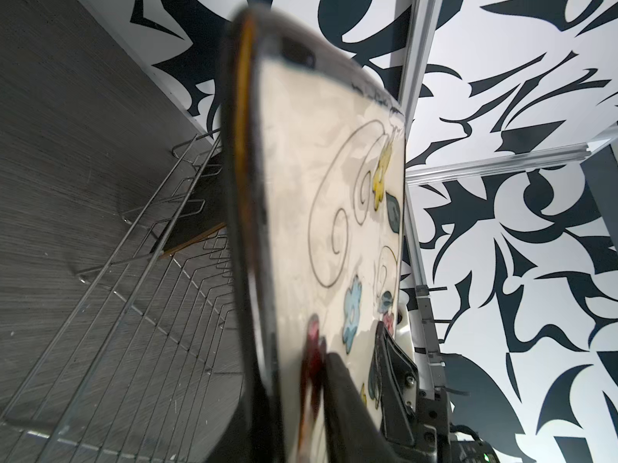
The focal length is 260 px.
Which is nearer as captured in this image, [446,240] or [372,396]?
[372,396]

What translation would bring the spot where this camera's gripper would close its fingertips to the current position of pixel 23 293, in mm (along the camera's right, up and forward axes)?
(-235, -1, 114)

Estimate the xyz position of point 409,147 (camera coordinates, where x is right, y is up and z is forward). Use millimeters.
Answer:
(266, 210, 695)

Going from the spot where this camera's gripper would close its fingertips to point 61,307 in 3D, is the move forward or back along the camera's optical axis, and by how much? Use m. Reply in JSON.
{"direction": "forward", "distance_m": 0.140}

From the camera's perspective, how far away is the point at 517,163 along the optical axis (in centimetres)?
77.5

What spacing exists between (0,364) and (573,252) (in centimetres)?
106.5

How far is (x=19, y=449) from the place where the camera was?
0.660 ft

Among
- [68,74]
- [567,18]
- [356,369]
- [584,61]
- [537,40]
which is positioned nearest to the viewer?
[356,369]

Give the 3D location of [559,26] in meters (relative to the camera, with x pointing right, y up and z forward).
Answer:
(0.385, 0.297, 0.404)

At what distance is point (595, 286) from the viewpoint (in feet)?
2.253

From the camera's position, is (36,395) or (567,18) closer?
(36,395)

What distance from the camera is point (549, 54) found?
45.1cm

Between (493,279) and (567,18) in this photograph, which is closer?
(567,18)

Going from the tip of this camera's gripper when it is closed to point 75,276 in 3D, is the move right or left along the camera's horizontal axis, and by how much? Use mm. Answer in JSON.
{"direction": "left", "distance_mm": 228}

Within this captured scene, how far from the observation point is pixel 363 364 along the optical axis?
162 mm

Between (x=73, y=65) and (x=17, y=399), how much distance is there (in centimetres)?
30.0

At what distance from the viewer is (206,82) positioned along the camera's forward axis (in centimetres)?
44.3

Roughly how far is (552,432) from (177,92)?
1.058 m

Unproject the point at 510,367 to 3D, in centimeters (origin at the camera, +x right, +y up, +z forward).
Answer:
(50.0, -31.6, 67.9)

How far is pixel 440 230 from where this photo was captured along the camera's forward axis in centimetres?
78.7

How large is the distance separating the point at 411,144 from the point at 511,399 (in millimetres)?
633

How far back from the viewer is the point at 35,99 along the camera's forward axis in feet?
0.741

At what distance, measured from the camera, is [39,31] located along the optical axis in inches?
9.18

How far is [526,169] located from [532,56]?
1.413ft

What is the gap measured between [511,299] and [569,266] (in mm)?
165

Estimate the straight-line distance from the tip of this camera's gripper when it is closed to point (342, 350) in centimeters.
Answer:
2.7

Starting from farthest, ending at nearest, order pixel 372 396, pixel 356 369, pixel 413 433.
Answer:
pixel 413 433 > pixel 372 396 > pixel 356 369
